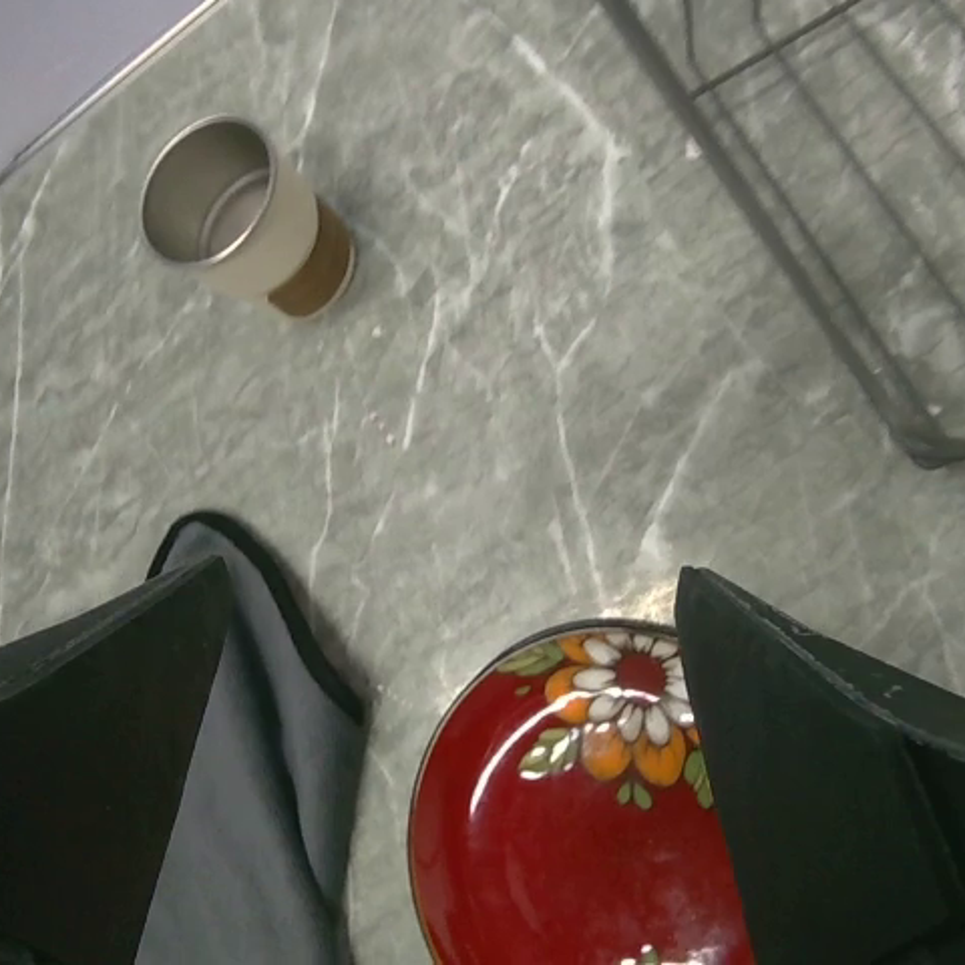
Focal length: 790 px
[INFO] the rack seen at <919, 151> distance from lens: 33.1cm
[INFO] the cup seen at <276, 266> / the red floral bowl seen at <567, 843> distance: 28.2cm
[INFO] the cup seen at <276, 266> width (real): 6.6cm
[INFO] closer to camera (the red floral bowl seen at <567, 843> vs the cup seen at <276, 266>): The red floral bowl
